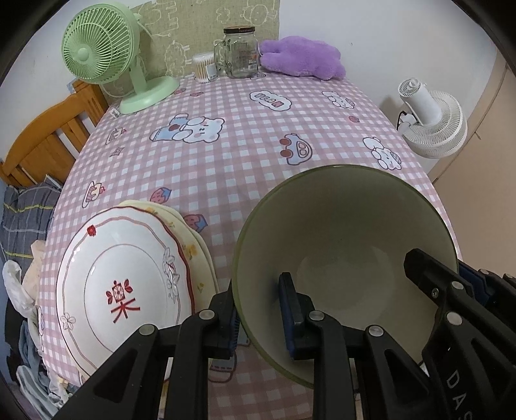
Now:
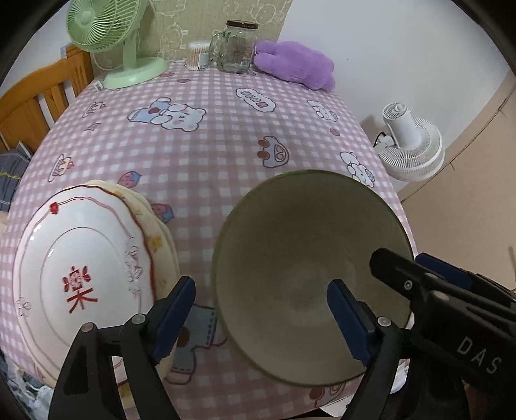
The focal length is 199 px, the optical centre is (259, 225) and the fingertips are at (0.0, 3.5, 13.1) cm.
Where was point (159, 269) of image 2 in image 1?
[195, 274]
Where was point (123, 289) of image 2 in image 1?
[163, 296]
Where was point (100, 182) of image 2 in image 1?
[132, 202]
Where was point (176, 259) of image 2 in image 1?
[211, 264]
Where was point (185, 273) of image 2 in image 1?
[223, 276]
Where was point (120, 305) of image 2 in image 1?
[161, 311]
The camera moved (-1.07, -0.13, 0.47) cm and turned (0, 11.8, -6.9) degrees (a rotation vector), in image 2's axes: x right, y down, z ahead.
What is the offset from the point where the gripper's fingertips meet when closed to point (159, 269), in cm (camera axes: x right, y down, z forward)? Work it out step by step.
In image 1: (195, 274)
Lens distortion: too large to triangulate
Depth by eye ≈ 12.7 cm
Right of the camera ≈ -7.2 cm
Down from the camera ≈ 3.1 cm
Offset = (right, down, depth) − fingertips = (-7.2, 3.1, 12.7) − (0.0, 3.5, 13.1) = (-7.2, -0.4, -0.4) cm
Between the fingers? no
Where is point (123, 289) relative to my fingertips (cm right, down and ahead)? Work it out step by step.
In image 1: (163, 296)
Lens distortion: too large to triangulate
Depth by eye ≈ 12.5 cm
Right of the camera ≈ -10.9 cm
Down from the camera ≈ 5.1 cm
Offset = (right, down, depth) − fingertips = (-10.9, 5.1, 12.5) − (0.0, 3.5, 13.1) = (-10.9, 1.6, -0.6) cm
Between the fingers? no
